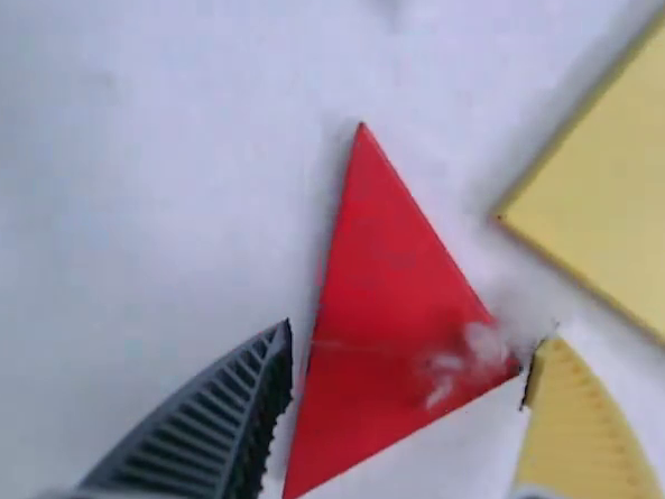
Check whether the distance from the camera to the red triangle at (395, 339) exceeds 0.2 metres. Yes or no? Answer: No
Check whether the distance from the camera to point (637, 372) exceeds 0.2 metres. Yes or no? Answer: No
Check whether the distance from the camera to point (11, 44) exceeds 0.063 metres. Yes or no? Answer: Yes
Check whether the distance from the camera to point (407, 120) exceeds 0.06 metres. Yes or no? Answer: Yes
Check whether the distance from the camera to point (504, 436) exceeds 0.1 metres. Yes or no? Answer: Yes
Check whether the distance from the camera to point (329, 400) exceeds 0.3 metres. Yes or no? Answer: No
